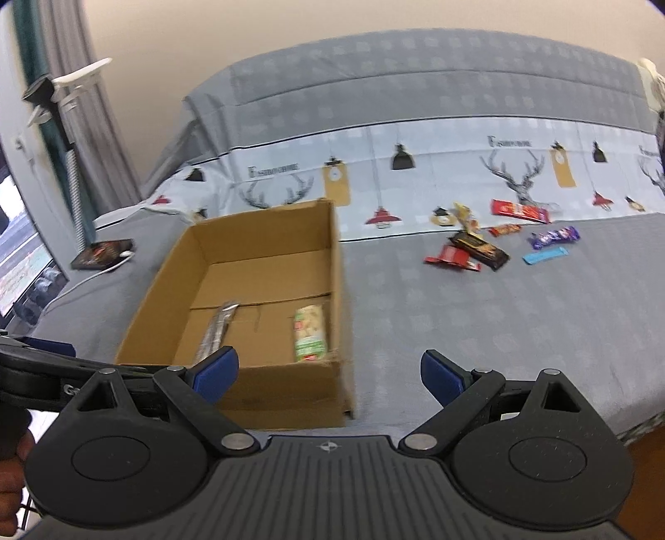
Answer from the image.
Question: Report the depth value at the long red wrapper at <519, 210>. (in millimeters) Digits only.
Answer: 612

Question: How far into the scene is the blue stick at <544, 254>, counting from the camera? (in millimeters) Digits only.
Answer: 500

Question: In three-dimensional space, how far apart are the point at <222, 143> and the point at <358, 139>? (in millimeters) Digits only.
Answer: 352

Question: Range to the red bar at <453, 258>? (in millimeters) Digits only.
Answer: 529

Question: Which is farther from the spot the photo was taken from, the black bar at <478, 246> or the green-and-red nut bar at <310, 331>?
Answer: black bar

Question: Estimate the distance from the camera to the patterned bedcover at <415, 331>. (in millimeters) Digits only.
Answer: 442

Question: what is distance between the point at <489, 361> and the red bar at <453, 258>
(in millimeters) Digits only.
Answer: 216

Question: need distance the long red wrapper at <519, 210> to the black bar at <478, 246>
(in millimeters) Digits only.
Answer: 201

